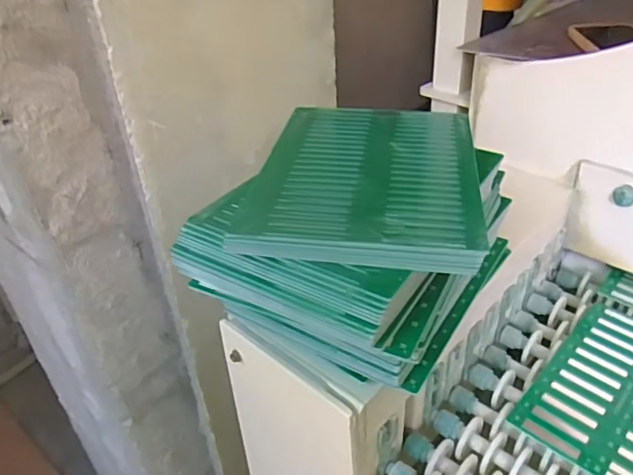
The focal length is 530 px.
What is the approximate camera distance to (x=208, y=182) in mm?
693

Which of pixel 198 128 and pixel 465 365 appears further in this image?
pixel 198 128

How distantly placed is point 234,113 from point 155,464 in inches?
22.89

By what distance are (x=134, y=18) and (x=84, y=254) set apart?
264 mm

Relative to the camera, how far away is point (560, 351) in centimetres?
52.8

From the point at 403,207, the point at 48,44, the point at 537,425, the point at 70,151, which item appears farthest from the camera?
the point at 70,151

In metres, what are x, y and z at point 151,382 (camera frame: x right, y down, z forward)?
(-0.236, 0.209, 0.786)

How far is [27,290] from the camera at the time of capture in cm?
75.2

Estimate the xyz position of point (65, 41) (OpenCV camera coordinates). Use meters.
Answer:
(-0.236, -0.186, 0.522)

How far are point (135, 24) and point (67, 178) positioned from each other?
17.3 cm

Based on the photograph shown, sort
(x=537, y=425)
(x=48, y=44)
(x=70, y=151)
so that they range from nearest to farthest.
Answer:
(x=537, y=425), (x=48, y=44), (x=70, y=151)

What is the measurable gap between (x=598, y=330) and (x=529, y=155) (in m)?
0.223

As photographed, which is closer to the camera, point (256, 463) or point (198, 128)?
point (256, 463)

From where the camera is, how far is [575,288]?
0.644m

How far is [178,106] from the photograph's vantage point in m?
0.622

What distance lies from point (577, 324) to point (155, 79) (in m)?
0.528

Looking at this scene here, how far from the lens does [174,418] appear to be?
2.858 ft

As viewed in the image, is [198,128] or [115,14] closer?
[115,14]

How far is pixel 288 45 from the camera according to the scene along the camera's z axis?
2.364ft

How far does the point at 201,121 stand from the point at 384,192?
360mm

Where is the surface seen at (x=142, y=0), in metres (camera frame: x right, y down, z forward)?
(-0.173, -0.237, 0.546)

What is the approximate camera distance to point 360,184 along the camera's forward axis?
1.212 ft

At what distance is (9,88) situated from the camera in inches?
19.73
